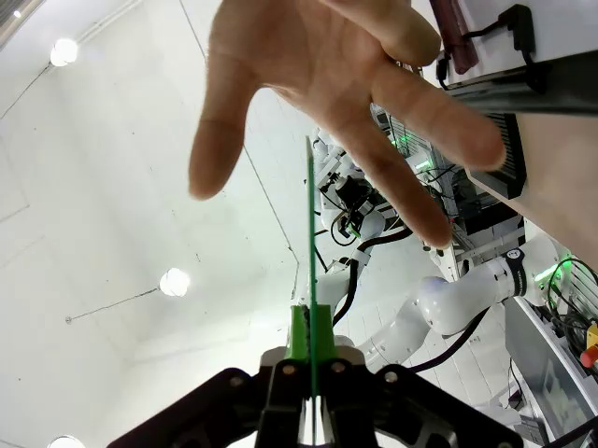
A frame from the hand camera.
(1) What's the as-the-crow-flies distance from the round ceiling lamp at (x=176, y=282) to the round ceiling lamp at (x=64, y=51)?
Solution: 289.0 cm
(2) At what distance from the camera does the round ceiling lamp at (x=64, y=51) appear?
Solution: 251.0 cm
